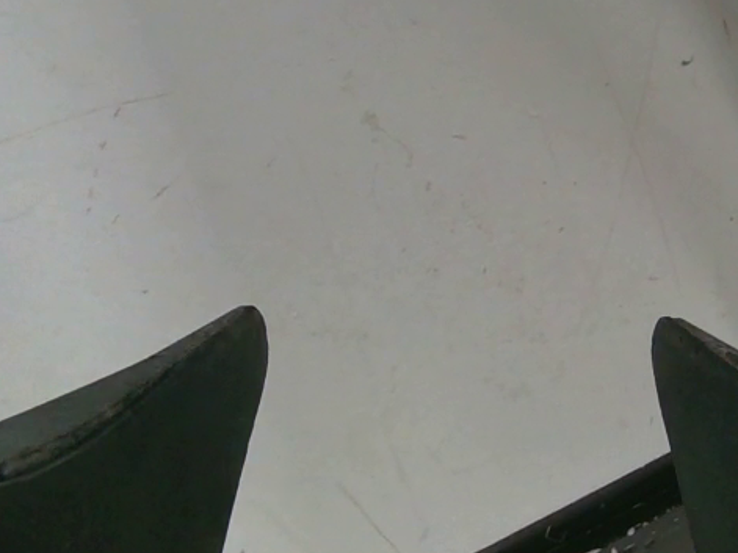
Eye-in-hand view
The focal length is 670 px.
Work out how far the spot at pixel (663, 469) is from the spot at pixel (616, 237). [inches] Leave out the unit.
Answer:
6.3
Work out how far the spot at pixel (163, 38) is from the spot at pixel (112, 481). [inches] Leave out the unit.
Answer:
13.4
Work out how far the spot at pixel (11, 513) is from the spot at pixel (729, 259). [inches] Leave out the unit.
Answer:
18.8
